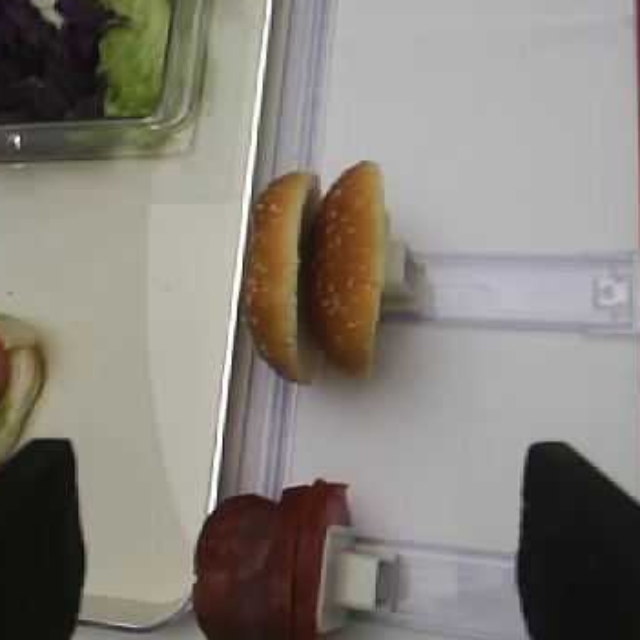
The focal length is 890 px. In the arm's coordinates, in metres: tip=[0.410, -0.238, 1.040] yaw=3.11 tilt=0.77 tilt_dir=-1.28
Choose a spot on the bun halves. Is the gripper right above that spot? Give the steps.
Bun halves: at (316, 272)
Going straight down, the gripper lands at: (489, 560)
Offset right in the picture ≈ -0.056 m
Offset up in the picture ≈ 0.109 m
Picture right, in the arm's axes = (cos(yaw), sin(yaw)) = (cos(3.11), sin(3.11)) = (-1.000, 0.032)
Picture up, in the arm's axes = (-sin(yaw), cos(yaw)) = (-0.032, -1.000)
Move = offset right × picture right + offset up × picture up = -0.056 × (-1.000, 0.032) + 0.109 × (-0.032, -1.000) = (0.053, -0.111) m
Goal = tip + move = (0.410, -0.238) + (0.053, -0.111) = (0.463, -0.349) m
Length of the move = √(0.053² + (-0.111)²) = 0.123 m
Lined up (within 0.02 m)? 0.123 ≥ 0.02, so no
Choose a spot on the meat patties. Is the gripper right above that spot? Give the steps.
Meat patties: at (270, 567)
Going straight down, the gripper lands at: (489, 560)
Offset right in the picture ≈ -0.078 m
Offset up in the picture ≈ -0.004 m
Picture right, in the arm's axes = (cos(yaw), sin(yaw)) = (cos(3.11), sin(3.11)) = (-1.000, 0.032)
Picture up, in the arm's axes = (-sin(yaw), cos(yaw)) = (-0.032, -1.000)
Move = offset right × picture right + offset up × picture up = -0.078 × (-1.000, 0.032) + (-0.004) × (-0.032, -1.000) = (0.078, 0.002) m
Goal = tip + move = (0.410, -0.238) + (0.078, 0.002) = (0.488, -0.236) m
Length of the move = √(0.078² + 0.002²) = 0.078 m
Lined up (within 0.02 m)? 0.078 ≥ 0.02, so no
